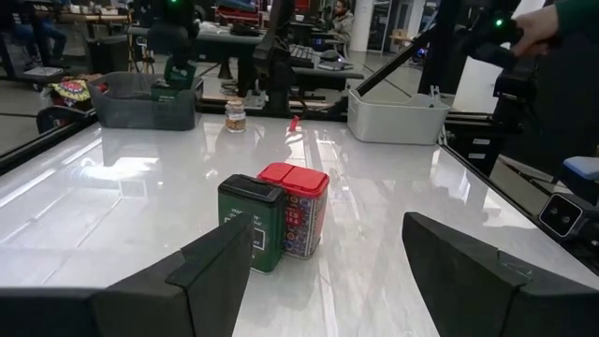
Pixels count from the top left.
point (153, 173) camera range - 44.9 cm
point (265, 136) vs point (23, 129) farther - point (23, 129)
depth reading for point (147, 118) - 58.7 cm
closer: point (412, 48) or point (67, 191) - point (67, 191)
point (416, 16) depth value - 374.4 cm
